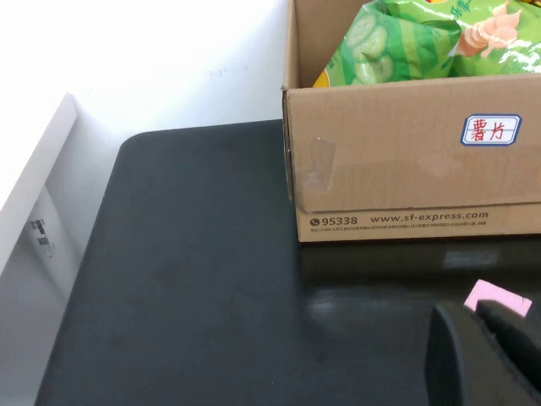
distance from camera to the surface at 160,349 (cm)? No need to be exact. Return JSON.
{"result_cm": 37}
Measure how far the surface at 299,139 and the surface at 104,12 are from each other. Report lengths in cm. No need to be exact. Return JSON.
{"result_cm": 34}
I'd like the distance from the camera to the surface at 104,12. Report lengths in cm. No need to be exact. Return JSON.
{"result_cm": 56}
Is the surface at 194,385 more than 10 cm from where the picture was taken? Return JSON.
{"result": true}
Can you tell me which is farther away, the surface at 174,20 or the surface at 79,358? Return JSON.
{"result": "surface at 174,20"}
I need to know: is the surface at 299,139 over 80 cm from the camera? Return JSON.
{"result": false}
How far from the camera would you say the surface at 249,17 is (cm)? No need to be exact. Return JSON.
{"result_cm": 57}
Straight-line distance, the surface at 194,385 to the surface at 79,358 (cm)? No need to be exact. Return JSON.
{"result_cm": 9}
